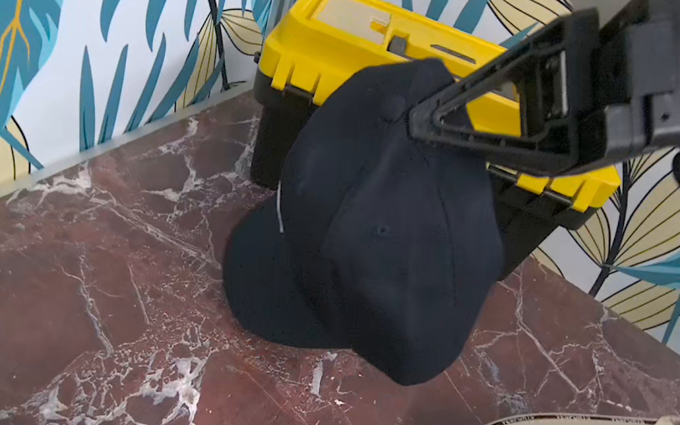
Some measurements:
<question>What is the depth value of the point at (392, 231)? Roughly is fine.</question>
<answer>10in</answer>
<question>Between the point at (27, 3) and the point at (257, 387), how far is it? Roughly is fine.</question>
<answer>15in</answer>
<question>Can you tell how far the point at (27, 3) is from the camera? Roughly is fine.</question>
<answer>15in</answer>
<question>Say the depth of the point at (223, 418). Roughly is fine.</question>
<answer>13in</answer>
<question>From where the camera stands, is the point at (297, 152) or the point at (117, 201) closer?</question>
<answer>the point at (297, 152)</answer>
<question>Say the depth of the point at (257, 387). Roughly is fine.</question>
<answer>14in</answer>
